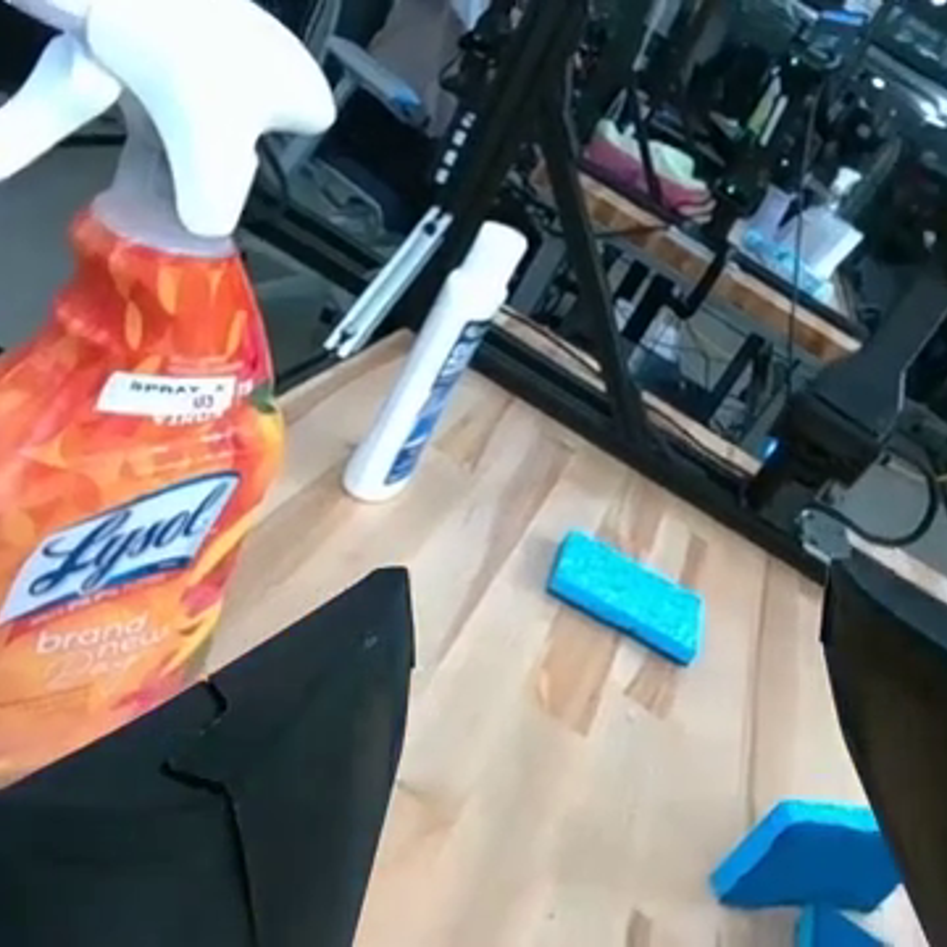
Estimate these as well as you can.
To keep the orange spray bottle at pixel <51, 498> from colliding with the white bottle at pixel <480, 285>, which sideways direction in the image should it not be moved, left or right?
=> right
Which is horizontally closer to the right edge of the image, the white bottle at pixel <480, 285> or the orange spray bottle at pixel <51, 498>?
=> the white bottle
